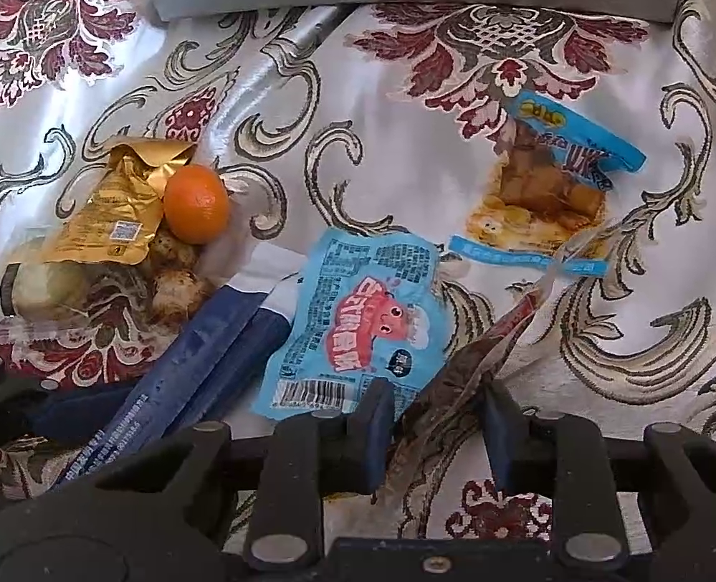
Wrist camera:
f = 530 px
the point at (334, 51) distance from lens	28.2 centimeters
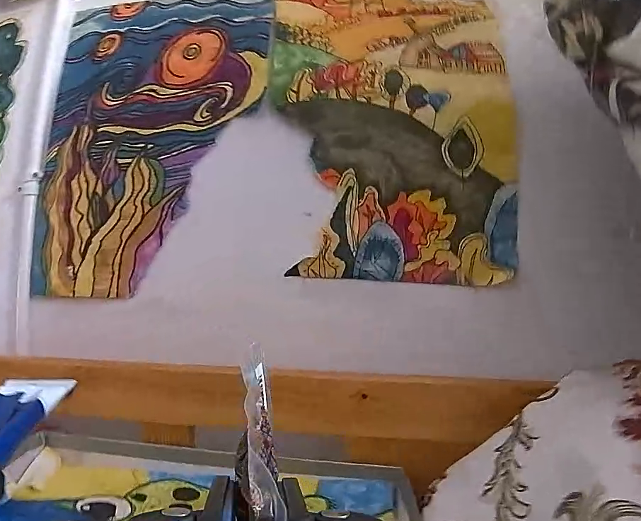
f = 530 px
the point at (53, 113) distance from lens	56.7 centimeters
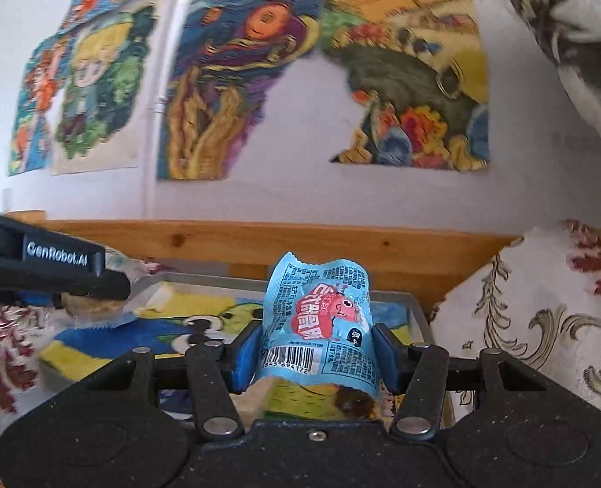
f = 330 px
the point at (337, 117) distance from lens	46.4 centimeters
